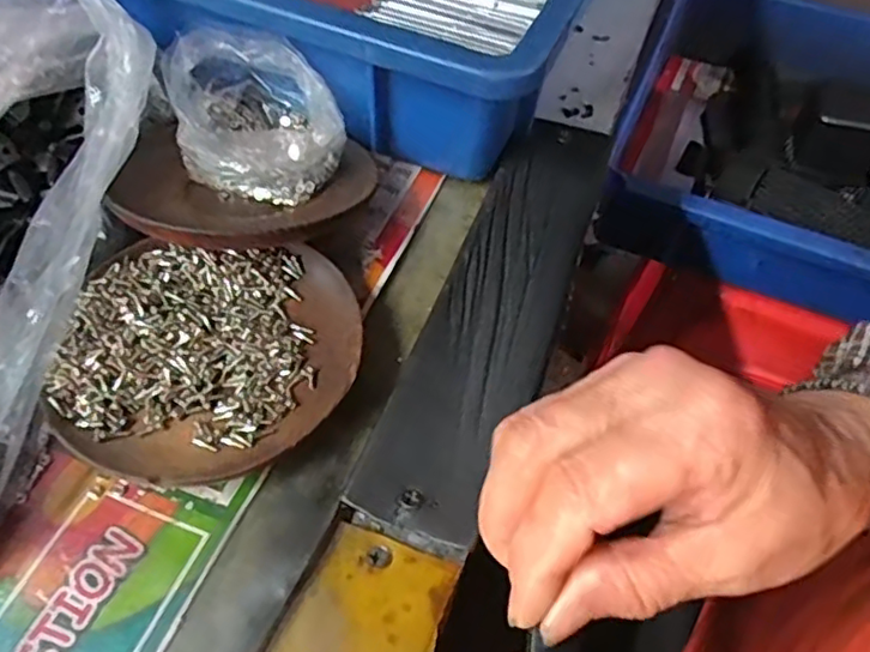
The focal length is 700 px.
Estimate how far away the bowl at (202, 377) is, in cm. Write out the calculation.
Opposite edges: (52, 361), (361, 361)
Actual size ≈ 11.7 cm
Size in pixels = 361 − 52 = 309 px
Distance = focal length × actual size / size in pixels = 700 × 11.7 / 309 = 26.5 cm
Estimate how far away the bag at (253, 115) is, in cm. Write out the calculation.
Opposite edges: (175, 115), (342, 115)
Actual size ≈ 7.6 cm
Size in pixels = 342 − 175 = 167 px
Distance = focal length × actual size / size in pixels = 700 × 7.6 / 167 = 31.9 cm
